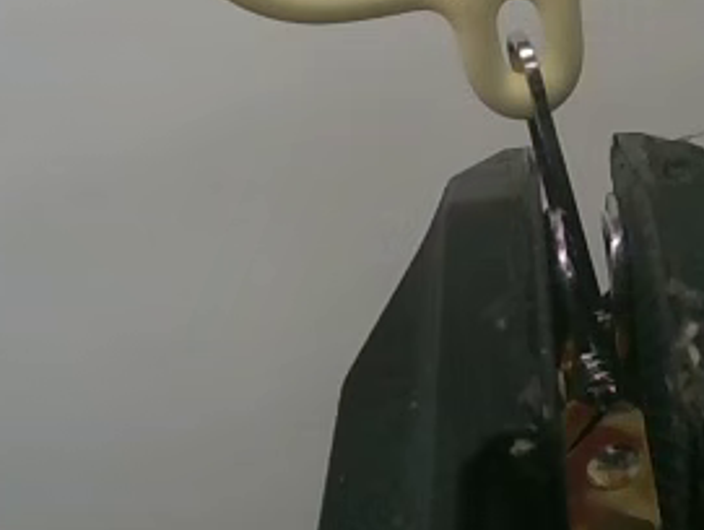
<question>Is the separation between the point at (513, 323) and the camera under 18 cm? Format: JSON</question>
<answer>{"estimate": true}</answer>
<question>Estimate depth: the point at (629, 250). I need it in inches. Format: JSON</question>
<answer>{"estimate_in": 3.2}</answer>
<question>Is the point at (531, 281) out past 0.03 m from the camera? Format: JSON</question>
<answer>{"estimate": true}</answer>
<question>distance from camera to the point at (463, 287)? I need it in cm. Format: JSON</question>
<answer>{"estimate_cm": 7.7}</answer>
